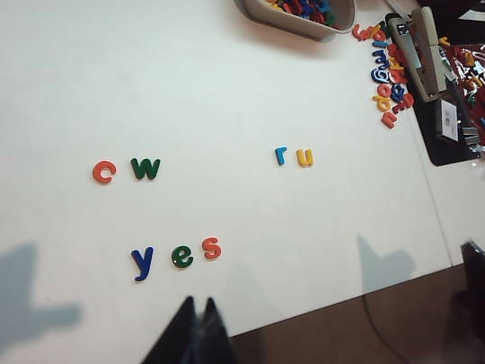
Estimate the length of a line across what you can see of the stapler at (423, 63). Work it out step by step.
True size ≈ 14.5 cm
Opposite edges: (410, 20), (434, 99)
Size in pixels = √((434 − 410)² + (99 − 20)²) = 83 px
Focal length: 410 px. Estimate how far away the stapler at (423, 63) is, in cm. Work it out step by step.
Distance from the camera = focal length × true size ÷ size in pixels = 410 × 14.5 ÷ 83 = 71.6 cm
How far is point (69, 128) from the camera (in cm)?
44.4
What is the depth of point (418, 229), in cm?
63.1
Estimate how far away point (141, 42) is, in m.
0.510
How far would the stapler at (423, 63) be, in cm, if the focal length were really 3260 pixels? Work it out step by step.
Distance from the camera = focal length × true size ÷ size in pixels = 3260 × 14.5 ÷ 83 = 569.5 cm
